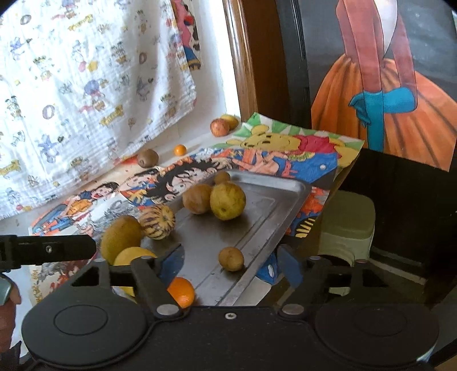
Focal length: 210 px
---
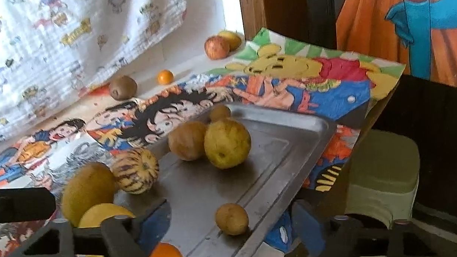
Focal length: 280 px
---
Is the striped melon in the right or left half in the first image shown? left
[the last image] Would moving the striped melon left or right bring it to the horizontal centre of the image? right
